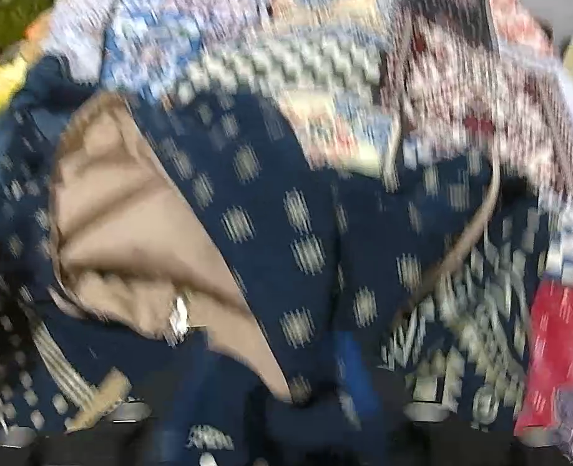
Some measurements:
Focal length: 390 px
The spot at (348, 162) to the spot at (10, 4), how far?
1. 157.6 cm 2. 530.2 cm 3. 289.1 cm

1

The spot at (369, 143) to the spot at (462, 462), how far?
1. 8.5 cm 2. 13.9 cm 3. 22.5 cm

3

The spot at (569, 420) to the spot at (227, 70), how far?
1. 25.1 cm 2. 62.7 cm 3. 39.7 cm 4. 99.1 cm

3

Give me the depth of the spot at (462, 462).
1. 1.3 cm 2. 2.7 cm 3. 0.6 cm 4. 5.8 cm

4

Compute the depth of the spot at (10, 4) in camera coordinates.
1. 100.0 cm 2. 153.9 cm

1

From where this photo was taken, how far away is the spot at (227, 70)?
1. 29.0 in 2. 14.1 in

2

